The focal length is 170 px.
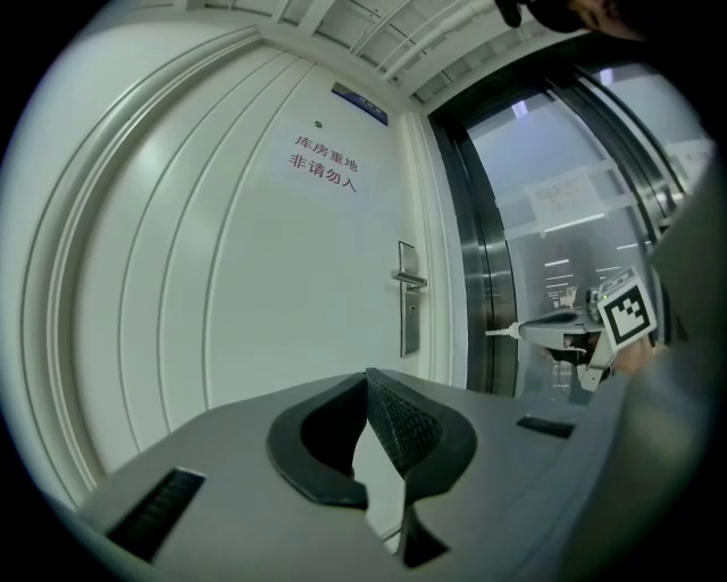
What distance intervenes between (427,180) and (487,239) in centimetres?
42.9

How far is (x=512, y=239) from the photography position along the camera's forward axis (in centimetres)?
64.9

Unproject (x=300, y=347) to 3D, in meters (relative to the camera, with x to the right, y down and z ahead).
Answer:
(-0.122, 0.108, 0.296)

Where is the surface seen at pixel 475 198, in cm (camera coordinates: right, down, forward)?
(61.1, -50.8, 80.0)

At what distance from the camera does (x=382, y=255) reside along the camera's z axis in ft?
1.496

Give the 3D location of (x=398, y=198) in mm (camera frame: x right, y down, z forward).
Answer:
(109, -311, 543)

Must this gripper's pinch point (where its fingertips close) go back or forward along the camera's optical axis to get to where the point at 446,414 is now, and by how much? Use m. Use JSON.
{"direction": "back", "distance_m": 0.053}

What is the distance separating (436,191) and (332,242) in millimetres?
535

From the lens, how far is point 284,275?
297 millimetres

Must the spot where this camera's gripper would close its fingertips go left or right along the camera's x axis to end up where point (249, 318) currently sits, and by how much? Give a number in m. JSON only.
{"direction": "left", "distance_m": 0.203}

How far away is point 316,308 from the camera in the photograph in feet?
1.070

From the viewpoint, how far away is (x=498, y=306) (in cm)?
67.0

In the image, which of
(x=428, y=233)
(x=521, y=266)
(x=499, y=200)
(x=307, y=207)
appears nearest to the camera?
(x=307, y=207)

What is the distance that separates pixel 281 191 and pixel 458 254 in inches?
27.80

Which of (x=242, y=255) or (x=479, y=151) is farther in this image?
(x=479, y=151)

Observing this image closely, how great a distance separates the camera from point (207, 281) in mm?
216

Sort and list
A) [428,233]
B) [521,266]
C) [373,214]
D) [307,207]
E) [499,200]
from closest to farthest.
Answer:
[307,207] → [373,214] → [428,233] → [521,266] → [499,200]

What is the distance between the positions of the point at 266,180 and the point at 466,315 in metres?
0.810

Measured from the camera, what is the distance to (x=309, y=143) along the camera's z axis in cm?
36.1

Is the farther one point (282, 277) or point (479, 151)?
point (479, 151)

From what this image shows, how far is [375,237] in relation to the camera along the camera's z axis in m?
0.450

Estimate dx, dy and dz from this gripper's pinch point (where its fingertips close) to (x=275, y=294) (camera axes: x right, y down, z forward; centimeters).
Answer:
(-16.9, -4.2, 17.3)

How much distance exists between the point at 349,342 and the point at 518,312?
74.8 cm

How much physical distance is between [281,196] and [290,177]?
5.7cm

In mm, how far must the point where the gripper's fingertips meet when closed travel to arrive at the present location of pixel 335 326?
247

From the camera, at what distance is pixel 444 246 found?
1.875 ft

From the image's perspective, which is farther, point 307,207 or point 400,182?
point 400,182
